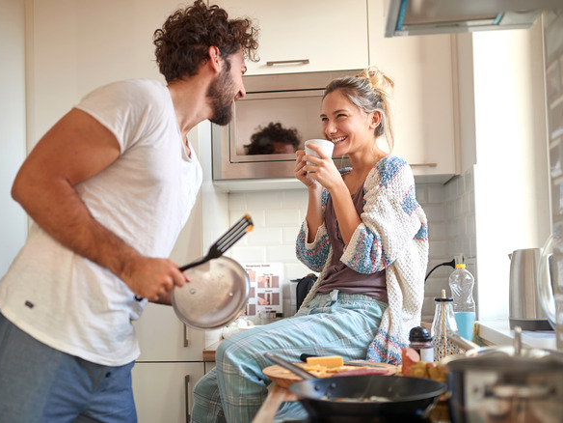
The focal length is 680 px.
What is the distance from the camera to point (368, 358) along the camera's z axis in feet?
6.24

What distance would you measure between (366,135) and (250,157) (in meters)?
0.65

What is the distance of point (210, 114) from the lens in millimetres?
1713

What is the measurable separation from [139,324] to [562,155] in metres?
1.89

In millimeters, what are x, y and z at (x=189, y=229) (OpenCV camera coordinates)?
(-356, 69, 2608)

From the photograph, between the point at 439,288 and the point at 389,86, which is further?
the point at 439,288

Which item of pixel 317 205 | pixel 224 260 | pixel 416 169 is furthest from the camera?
pixel 416 169

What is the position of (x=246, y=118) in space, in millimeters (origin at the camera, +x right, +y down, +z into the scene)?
(-144, -379, 2757)

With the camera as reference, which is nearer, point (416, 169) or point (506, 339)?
point (506, 339)

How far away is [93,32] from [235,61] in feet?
4.22

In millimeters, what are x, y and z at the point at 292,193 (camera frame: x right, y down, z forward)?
(51, -82, 3110)

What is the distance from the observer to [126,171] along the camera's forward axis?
4.63ft

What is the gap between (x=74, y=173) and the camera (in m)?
1.33

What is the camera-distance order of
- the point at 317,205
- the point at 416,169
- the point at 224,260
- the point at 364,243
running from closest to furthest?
the point at 224,260, the point at 364,243, the point at 317,205, the point at 416,169

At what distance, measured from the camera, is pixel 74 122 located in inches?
52.4

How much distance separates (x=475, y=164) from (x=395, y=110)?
16.9 inches

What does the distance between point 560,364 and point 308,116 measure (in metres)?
2.06

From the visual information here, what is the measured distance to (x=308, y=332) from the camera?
1.86 m

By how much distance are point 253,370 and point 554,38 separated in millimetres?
1067

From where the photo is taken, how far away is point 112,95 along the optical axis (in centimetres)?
137

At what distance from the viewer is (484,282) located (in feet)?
8.05

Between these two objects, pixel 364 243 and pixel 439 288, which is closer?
pixel 364 243

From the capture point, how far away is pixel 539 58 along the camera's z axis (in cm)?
241
